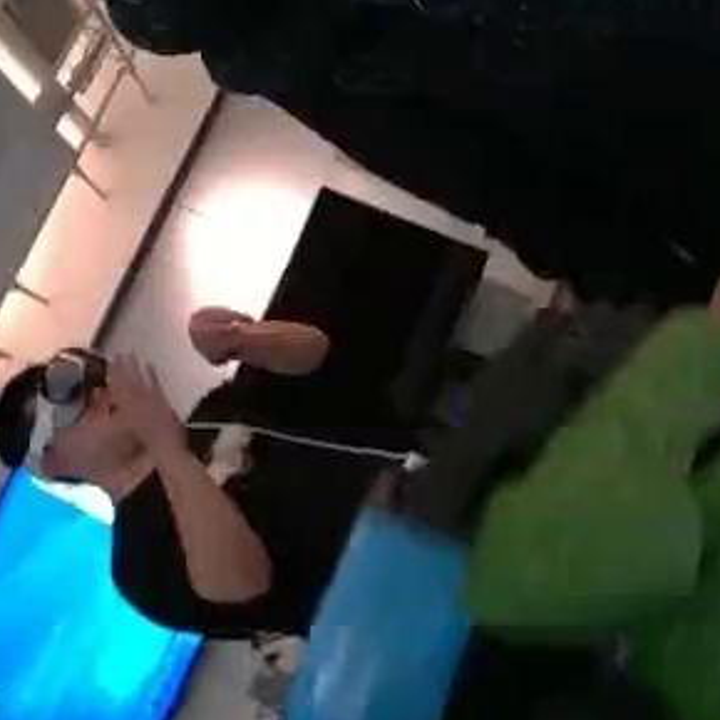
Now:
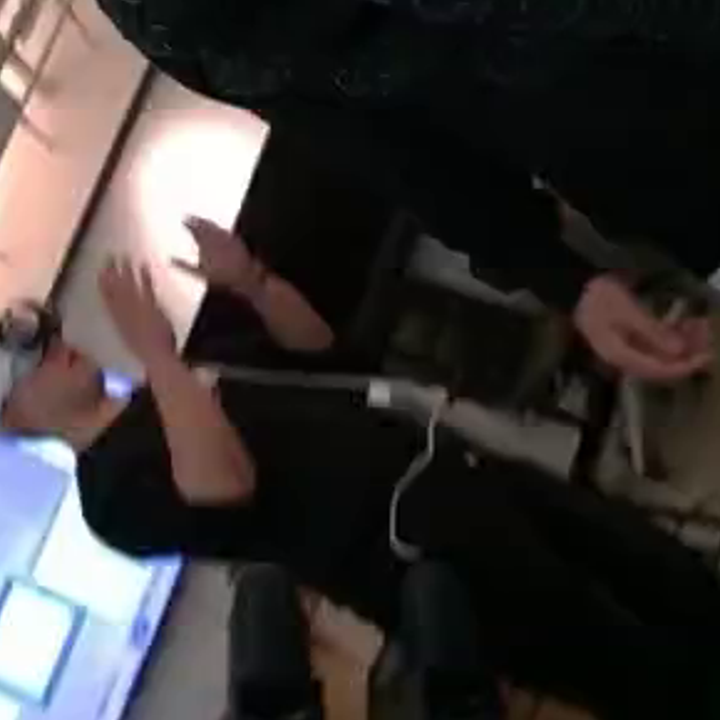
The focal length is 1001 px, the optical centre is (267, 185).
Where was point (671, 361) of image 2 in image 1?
moved
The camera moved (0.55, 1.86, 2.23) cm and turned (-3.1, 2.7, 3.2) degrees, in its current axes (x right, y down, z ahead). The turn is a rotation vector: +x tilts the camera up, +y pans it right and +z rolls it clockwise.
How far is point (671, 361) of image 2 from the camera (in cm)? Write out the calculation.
Match in image 1: it moved, so can't triangulate
Depth by eye ~ 80.2 cm
